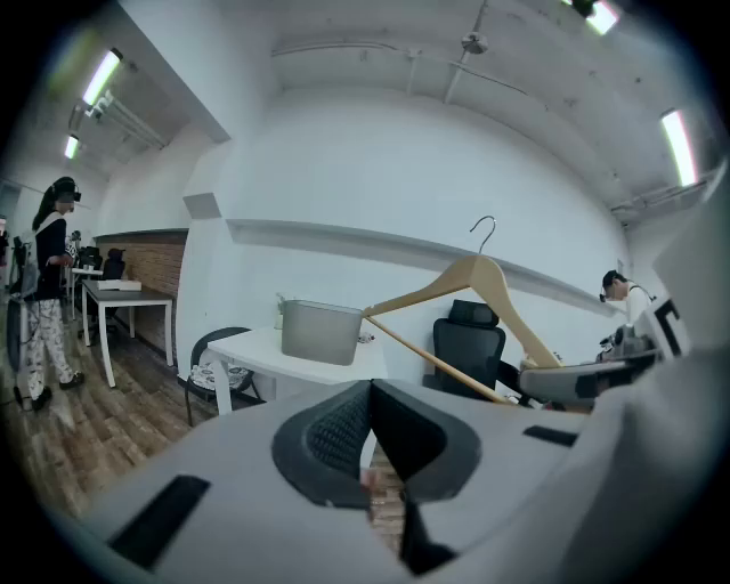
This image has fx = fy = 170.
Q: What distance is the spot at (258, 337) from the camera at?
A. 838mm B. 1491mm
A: A
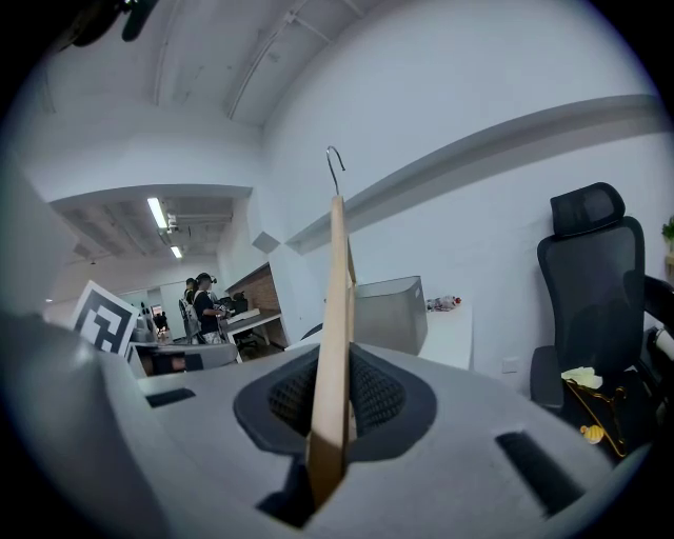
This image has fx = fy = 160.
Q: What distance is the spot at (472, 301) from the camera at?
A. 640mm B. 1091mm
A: A
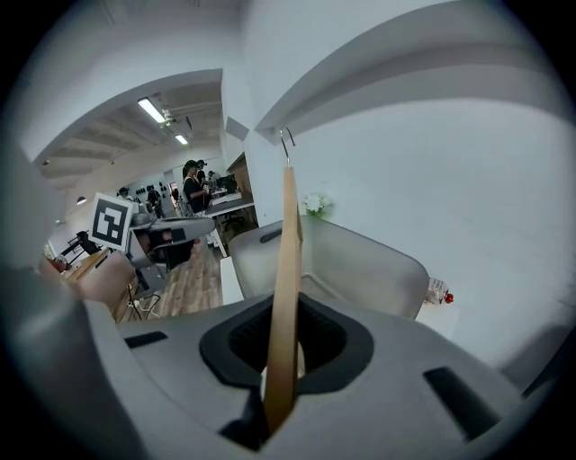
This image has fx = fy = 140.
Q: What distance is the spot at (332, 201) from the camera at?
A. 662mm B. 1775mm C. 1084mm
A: A
